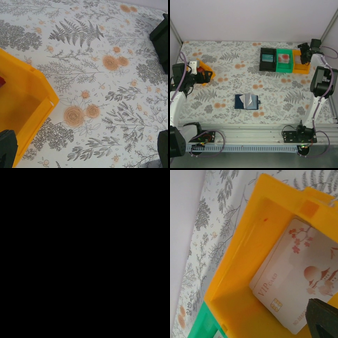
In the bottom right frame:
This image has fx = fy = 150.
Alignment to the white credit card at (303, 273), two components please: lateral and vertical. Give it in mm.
52 millimetres right; 6 millimetres up

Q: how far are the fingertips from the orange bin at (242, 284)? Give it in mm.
57 millimetres

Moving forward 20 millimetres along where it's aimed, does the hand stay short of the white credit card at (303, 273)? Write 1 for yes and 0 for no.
1

